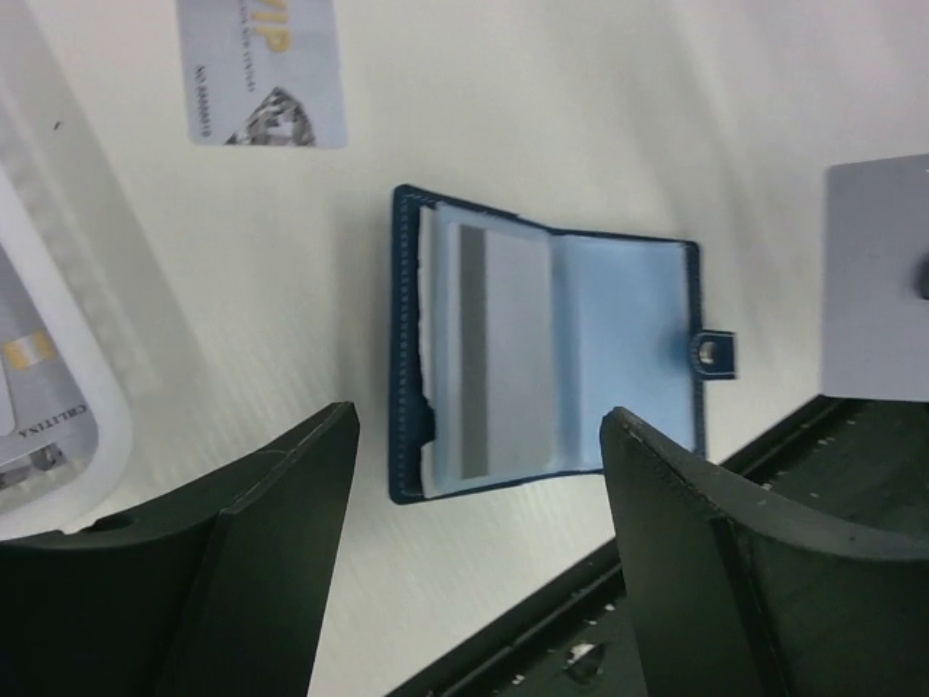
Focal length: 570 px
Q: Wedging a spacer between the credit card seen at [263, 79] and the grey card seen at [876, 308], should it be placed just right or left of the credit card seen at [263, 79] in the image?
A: right
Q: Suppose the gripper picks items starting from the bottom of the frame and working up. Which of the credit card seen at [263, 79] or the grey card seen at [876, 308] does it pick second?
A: the credit card
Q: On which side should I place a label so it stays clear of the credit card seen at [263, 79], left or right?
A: right
